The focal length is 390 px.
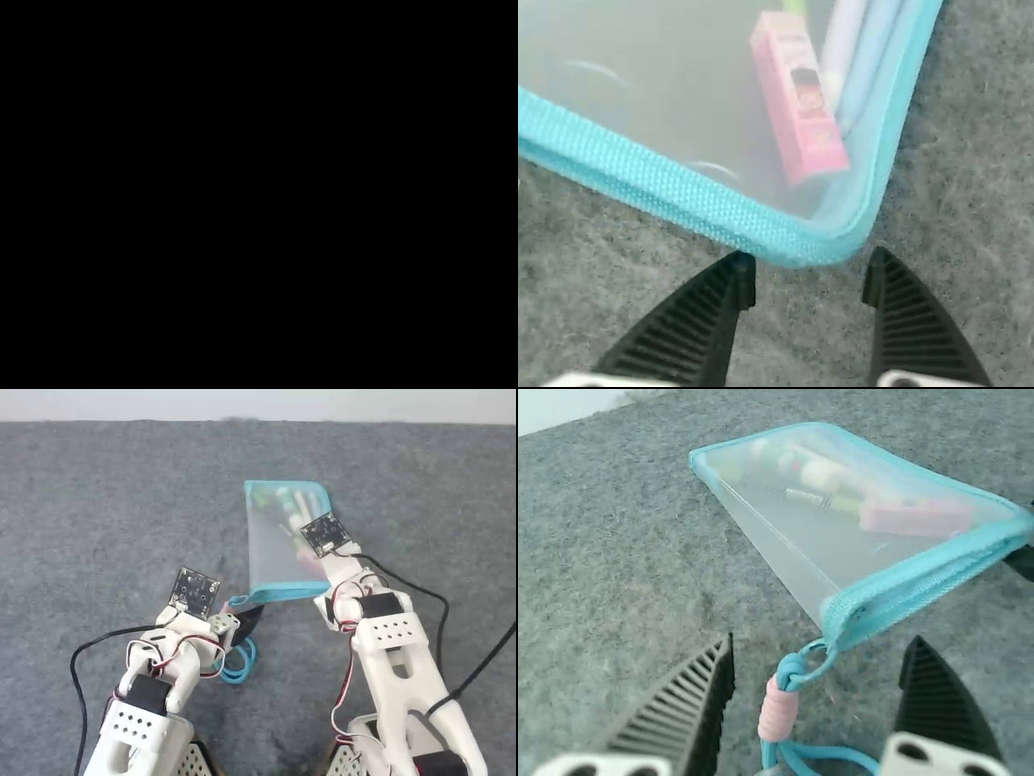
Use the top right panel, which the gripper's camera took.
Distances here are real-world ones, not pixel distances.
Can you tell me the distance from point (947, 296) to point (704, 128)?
137 mm

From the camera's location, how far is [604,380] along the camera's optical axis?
70 mm

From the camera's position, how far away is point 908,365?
81mm

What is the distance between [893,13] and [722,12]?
76mm

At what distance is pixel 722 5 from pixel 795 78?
0.049 m

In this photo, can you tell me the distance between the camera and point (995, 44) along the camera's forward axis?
0.627 ft

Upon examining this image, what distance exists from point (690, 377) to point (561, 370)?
117mm

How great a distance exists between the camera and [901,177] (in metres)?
0.183

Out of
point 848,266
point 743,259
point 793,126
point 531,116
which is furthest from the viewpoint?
point 848,266

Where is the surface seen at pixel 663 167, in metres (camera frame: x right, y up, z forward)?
(-0.029, 0.007, 0.101)

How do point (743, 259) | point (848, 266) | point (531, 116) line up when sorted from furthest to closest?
point (848, 266) > point (743, 259) > point (531, 116)

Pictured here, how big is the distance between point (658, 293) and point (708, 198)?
0.294 feet

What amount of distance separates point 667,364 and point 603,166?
0.049 metres

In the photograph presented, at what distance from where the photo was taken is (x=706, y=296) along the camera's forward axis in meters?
0.100

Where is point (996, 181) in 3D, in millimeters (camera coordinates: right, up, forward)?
(108, 6, 189)

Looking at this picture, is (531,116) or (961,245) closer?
(531,116)

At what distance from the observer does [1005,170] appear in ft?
0.624

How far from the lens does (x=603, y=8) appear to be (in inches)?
6.52

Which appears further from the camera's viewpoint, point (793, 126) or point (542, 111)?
point (793, 126)

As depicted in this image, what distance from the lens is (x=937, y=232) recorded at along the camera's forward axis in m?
0.185

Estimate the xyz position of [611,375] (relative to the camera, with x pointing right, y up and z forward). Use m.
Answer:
(-0.030, -0.033, 0.072)

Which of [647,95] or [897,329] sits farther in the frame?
[647,95]

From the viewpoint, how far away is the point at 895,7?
0.176 meters
